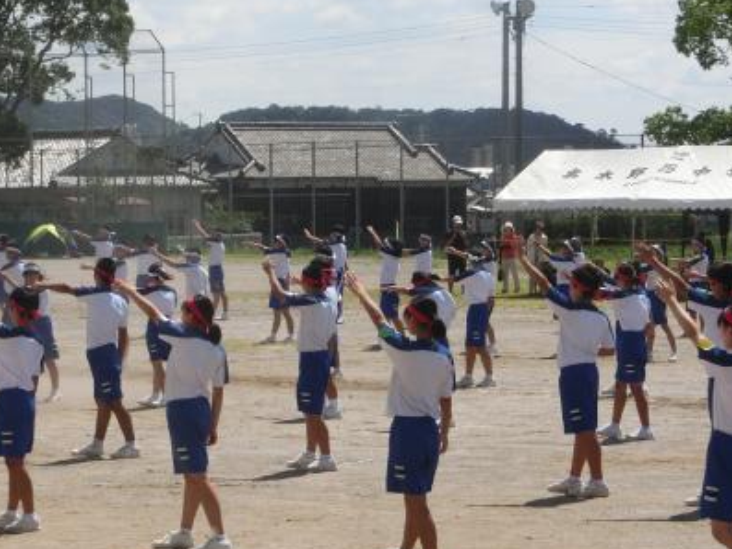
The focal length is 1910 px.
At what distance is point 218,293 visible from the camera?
3763cm

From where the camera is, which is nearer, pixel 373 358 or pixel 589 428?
pixel 589 428

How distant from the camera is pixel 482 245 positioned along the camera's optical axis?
86.6 feet

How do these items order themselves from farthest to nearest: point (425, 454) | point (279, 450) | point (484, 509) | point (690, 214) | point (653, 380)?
point (690, 214)
point (653, 380)
point (279, 450)
point (484, 509)
point (425, 454)

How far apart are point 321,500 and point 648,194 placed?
32.0 m

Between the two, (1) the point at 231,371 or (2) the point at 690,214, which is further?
(2) the point at 690,214

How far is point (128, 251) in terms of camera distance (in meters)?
32.3

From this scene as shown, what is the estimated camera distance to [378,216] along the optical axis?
78230 mm

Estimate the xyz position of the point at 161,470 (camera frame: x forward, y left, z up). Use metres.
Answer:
(17.72, 1.90, -1.83)

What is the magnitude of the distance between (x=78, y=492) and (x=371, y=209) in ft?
203

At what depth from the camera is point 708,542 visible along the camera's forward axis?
13709 mm

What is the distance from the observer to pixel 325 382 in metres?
17.6

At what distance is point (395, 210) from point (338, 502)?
63.1 m

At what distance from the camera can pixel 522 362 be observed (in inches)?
1152

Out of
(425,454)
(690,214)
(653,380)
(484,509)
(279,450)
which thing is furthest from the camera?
(690,214)

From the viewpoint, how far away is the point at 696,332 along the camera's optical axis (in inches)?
459

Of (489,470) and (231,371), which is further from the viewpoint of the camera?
(231,371)

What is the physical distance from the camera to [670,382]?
85.0 feet

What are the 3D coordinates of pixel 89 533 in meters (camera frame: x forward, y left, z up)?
(14.36, 2.08, -1.95)

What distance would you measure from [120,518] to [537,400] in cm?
963

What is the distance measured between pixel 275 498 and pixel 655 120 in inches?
1753

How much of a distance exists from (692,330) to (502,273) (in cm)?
3722

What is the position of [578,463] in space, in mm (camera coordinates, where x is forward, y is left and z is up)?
(15801, -1736, -1550)
